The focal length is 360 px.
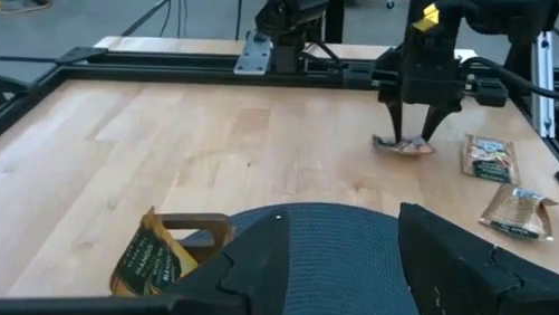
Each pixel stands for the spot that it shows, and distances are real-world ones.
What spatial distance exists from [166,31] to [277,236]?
331.7cm

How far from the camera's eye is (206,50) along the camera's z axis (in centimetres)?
68.2

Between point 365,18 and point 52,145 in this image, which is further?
point 365,18

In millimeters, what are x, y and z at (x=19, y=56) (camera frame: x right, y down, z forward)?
(-1864, -728, 2716)

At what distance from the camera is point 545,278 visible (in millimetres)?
58

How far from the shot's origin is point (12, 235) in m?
0.369

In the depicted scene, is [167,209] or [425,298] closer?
[425,298]

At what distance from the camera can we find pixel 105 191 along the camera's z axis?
41.1cm

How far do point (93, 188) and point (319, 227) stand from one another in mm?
256

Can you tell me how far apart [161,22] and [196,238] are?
332.0cm

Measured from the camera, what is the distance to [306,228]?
35.3 centimetres

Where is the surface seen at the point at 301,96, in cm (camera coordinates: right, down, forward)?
(3.5, -9.4, 55.4)

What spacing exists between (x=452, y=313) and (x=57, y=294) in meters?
0.341

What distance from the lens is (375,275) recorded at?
31.1 centimetres

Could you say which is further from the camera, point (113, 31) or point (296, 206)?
point (113, 31)

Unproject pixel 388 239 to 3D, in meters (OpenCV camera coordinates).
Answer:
(0.104, 0.078, 0.338)

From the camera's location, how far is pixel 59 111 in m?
0.543

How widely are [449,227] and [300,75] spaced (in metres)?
0.511

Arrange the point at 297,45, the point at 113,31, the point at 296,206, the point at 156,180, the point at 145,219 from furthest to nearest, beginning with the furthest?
the point at 113,31 → the point at 297,45 → the point at 156,180 → the point at 296,206 → the point at 145,219

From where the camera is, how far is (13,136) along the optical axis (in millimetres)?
497

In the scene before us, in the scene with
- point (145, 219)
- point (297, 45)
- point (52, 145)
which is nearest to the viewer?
point (145, 219)

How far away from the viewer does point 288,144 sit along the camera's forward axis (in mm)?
464

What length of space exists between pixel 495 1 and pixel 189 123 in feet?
1.275
